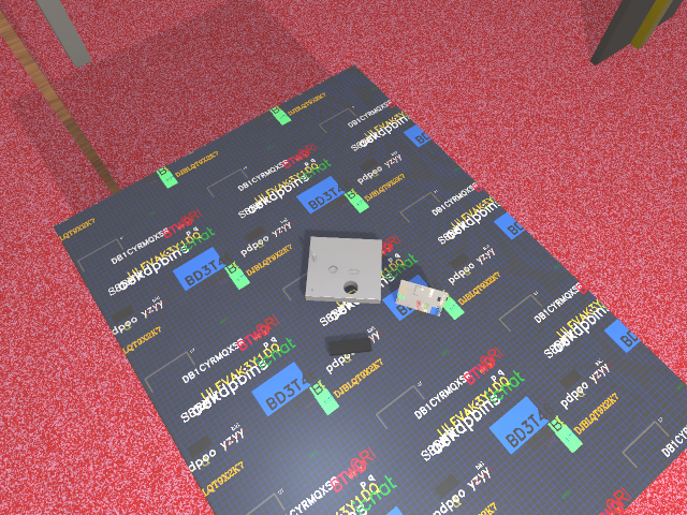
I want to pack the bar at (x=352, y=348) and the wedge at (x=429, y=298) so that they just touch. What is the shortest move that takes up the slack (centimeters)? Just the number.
9
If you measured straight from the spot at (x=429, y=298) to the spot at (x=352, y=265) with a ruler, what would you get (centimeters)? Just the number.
17
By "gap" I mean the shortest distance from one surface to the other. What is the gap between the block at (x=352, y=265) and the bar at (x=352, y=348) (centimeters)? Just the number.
7
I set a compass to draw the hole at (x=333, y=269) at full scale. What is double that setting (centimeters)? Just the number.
2
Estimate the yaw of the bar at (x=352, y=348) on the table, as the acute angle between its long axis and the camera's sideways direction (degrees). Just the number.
7
